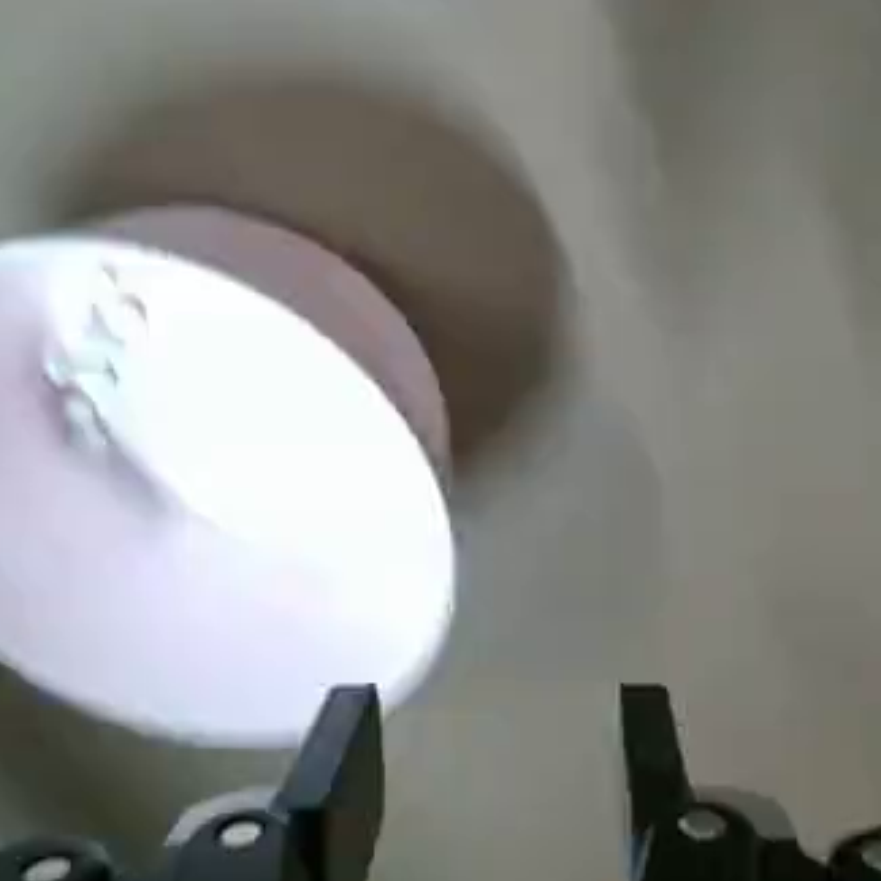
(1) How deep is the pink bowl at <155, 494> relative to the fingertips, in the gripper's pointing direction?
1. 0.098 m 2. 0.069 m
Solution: 1.
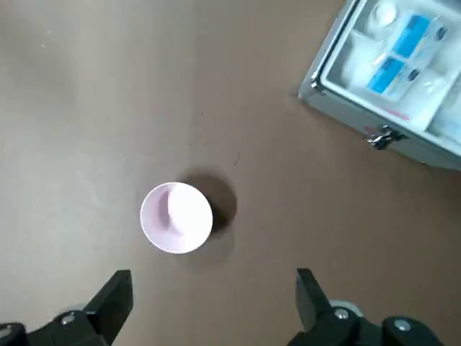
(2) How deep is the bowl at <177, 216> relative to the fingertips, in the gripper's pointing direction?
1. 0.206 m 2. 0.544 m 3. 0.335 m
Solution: 3.
